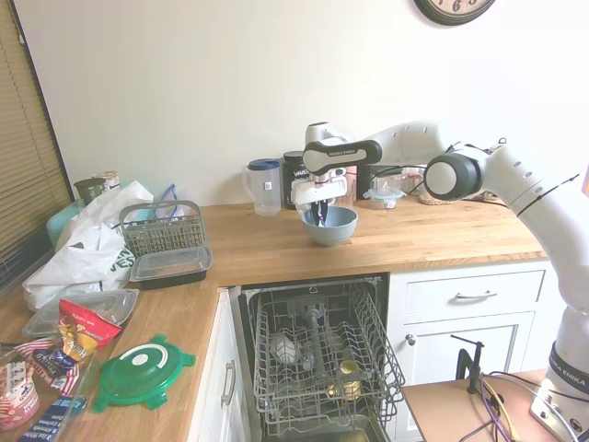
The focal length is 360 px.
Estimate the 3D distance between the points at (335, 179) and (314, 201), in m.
0.102
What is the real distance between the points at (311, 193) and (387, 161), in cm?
34.4
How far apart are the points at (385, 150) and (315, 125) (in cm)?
28.8
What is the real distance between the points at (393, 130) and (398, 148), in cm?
5.2
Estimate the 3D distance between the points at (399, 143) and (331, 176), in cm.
33.5
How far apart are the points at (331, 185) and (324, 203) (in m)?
0.069
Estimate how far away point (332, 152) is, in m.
0.978
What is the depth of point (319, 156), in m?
1.006
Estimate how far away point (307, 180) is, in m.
1.183
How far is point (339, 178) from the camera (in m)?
1.212
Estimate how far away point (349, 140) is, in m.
1.079
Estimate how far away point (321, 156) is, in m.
1.003
